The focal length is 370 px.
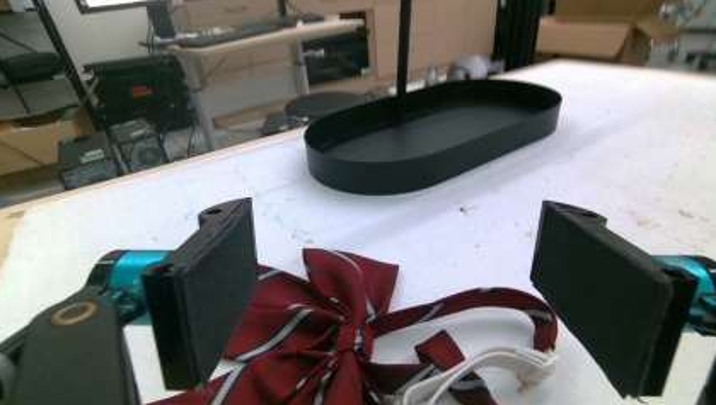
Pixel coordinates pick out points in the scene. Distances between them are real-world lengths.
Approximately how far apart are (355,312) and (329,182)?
0.520ft

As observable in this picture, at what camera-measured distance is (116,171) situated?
1303 millimetres

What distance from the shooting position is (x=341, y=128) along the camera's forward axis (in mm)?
414

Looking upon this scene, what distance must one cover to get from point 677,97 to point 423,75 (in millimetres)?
2697

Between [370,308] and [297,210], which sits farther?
[297,210]

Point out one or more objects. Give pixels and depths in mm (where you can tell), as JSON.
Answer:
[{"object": "bow tie", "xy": [324, 336]}, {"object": "tray", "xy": [438, 138], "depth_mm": 404}]

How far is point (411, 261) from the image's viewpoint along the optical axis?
9.18 inches

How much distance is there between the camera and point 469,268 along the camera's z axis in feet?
0.733

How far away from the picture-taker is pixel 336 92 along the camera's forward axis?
4.796 feet

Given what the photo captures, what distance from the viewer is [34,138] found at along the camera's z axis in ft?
6.267

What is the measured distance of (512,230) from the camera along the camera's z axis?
25.1cm

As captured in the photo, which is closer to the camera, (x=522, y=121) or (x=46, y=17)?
(x=522, y=121)

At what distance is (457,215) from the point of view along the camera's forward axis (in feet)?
0.896

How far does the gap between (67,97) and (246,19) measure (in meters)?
1.274

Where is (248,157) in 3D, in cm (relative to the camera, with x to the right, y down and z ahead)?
(-11.9, -4.9, 40.0)

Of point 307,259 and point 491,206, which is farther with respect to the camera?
point 491,206

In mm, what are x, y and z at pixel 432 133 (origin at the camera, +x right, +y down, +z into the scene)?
(84, -78, 418)

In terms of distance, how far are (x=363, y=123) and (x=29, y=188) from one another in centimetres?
238.7
